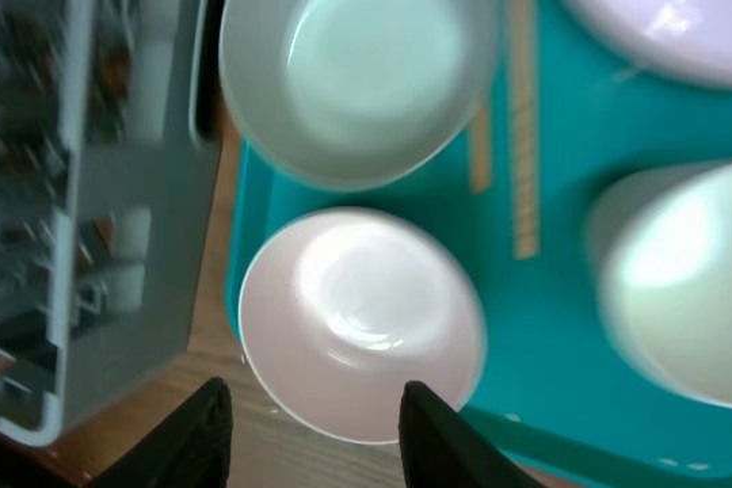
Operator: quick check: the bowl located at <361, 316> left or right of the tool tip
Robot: Right.
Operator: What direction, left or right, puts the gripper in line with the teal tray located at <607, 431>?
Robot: Right.
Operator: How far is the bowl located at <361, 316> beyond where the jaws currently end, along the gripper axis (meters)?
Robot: 0.145m.
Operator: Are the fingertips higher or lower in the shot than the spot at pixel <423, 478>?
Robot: Higher.
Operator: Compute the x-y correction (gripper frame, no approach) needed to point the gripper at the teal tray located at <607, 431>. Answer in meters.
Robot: Right by 0.154m, down by 0.115m.
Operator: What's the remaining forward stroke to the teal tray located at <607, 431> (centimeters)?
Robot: 9.6cm.
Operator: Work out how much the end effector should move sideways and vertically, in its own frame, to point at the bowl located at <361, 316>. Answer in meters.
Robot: Right by 0.027m, down by 0.076m.
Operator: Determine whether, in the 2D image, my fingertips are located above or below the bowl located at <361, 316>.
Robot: Below.
